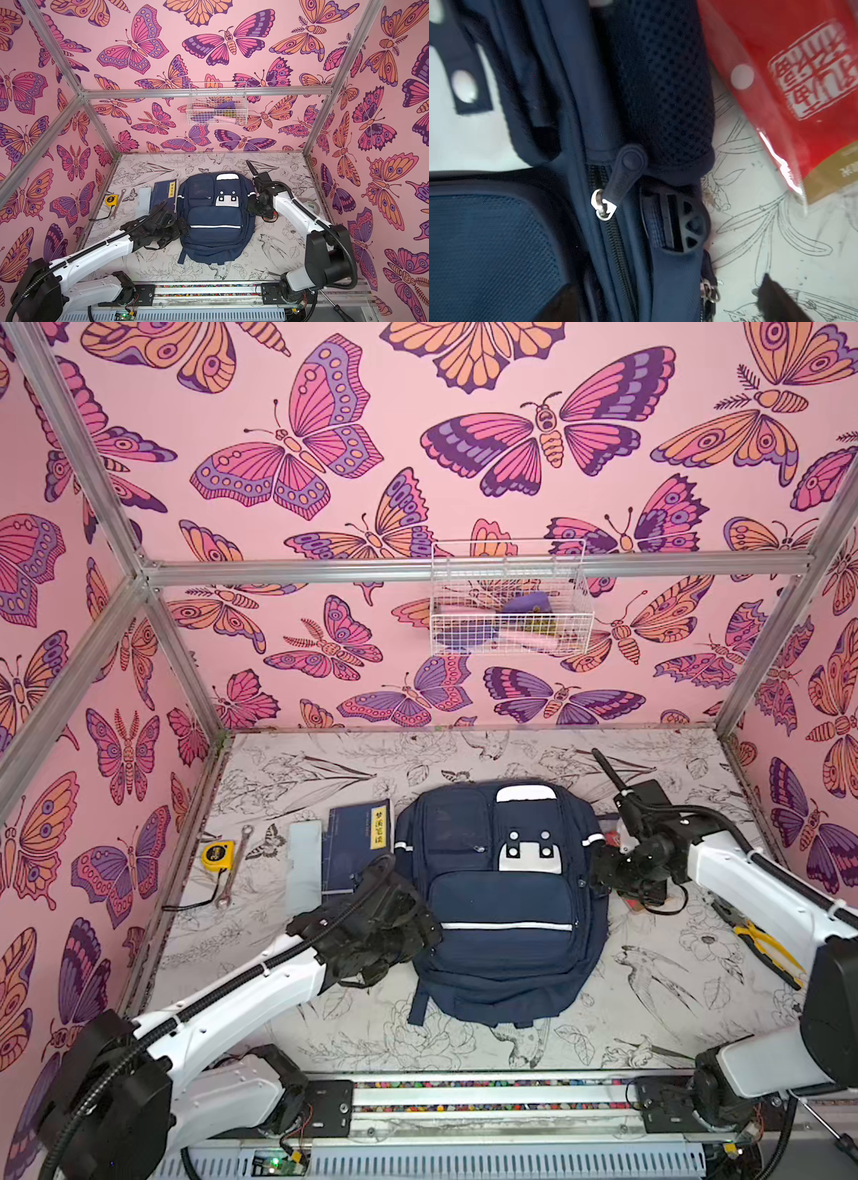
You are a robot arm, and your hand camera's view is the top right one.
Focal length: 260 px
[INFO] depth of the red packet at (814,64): 0.133 m.
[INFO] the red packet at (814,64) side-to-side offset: 0.077 m right.
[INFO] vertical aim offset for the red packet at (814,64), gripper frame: 0.064 m up.
